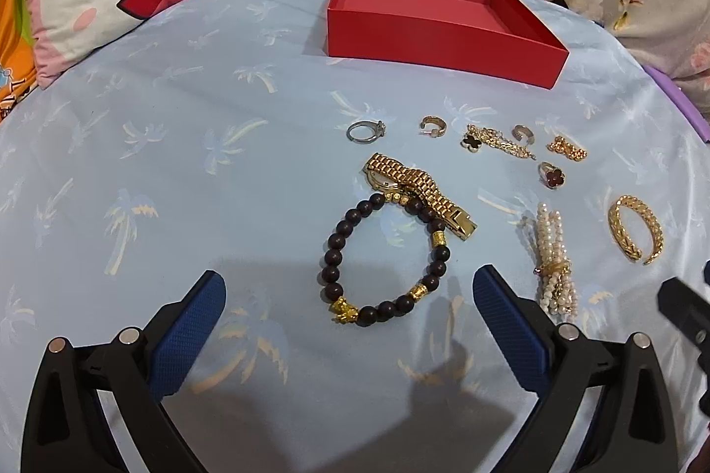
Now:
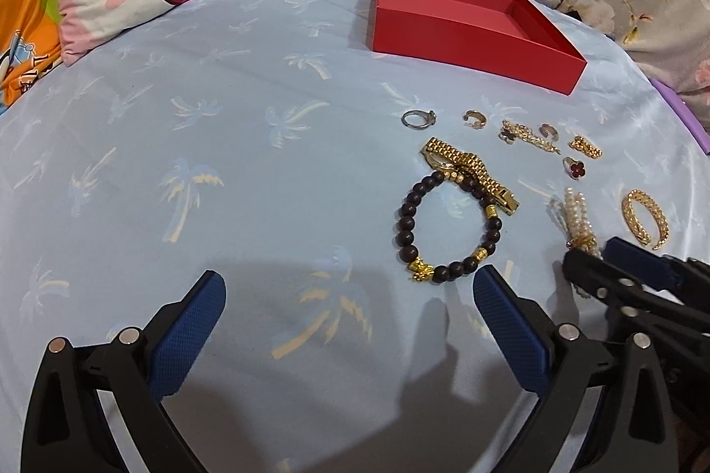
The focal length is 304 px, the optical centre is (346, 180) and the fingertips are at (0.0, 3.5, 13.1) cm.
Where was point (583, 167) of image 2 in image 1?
[562, 174]
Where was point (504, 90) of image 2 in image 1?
[475, 89]
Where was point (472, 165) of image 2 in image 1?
[419, 184]
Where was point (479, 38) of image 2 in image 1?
[449, 34]
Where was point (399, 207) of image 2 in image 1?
[328, 237]
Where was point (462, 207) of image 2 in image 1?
[404, 234]
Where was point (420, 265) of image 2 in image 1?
[343, 306]
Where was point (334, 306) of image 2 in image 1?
[251, 345]
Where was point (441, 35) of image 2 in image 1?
[406, 34]
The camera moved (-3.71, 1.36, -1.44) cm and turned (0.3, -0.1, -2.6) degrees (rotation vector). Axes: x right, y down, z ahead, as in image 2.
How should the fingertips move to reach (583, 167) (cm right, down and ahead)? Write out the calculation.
Match in image 1: (562, 174)
Lens distortion: too large to triangulate
Depth ≈ 17.9 cm
Right of the camera ≈ 18.0 cm
Down from the camera ≈ -1.0 cm
From the fingertips = (right, down, depth) - fingertips = (18.0, -1.0, 17.9) - (0.0, 3.5, 13.1) = (18.0, -4.5, 4.8) cm
Between the fingers? no
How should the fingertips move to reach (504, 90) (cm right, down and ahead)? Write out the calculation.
Match in image 1: (475, 89)
Lens distortion: too large to triangulate
Depth ≈ 25.7 cm
Right of the camera ≈ 15.3 cm
Down from the camera ≈ -8.7 cm
From the fingertips = (right, down, depth) - fingertips = (15.3, -8.7, 25.7) - (0.0, 3.5, 13.1) = (15.3, -12.2, 12.6) cm
Between the fingers? no
